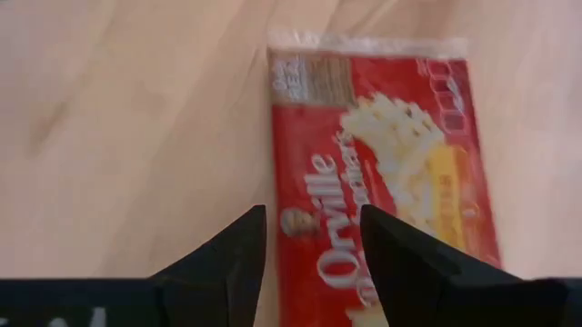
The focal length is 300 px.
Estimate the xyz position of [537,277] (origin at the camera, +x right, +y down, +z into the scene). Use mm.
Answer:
(120, 54, 140)

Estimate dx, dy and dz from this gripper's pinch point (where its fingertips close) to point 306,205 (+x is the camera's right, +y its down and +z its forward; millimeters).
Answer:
(-4, -2, 9)

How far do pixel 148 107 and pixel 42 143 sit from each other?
0.149 feet

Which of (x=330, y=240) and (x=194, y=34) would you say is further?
(x=194, y=34)

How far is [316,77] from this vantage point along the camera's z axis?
13.0 cm

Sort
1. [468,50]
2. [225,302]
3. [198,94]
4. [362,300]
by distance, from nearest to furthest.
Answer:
[225,302]
[362,300]
[198,94]
[468,50]

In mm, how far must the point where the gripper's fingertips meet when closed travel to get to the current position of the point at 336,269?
24

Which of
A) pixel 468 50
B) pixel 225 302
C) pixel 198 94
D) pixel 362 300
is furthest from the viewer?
pixel 468 50

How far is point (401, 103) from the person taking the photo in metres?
0.133

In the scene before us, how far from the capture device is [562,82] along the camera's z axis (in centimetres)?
16.3

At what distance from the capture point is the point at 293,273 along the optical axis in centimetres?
11.3

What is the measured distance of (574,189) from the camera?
0.152m

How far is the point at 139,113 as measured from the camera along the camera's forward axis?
13.1 cm

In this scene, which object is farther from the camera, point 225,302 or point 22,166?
point 22,166

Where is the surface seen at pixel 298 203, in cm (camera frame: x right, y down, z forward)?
(0.4, 1.6, 11.8)

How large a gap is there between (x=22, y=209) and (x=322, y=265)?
0.404 ft

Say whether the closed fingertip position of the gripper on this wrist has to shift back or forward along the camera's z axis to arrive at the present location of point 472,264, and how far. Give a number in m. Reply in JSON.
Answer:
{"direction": "back", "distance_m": 0.047}

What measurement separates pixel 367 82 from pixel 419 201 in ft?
0.187

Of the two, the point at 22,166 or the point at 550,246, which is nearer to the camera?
the point at 22,166

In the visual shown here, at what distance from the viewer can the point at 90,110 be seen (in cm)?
12.8

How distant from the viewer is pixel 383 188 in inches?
4.83

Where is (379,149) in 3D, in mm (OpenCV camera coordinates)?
(39, -7, 126)

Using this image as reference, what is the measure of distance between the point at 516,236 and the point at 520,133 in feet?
0.178

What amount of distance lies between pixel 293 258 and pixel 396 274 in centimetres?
4.6

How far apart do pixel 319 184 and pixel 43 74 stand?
0.130 m

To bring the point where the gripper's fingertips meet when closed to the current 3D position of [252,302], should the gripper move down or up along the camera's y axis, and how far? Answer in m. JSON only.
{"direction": "down", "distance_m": 0.020}

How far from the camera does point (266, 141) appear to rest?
0.136m
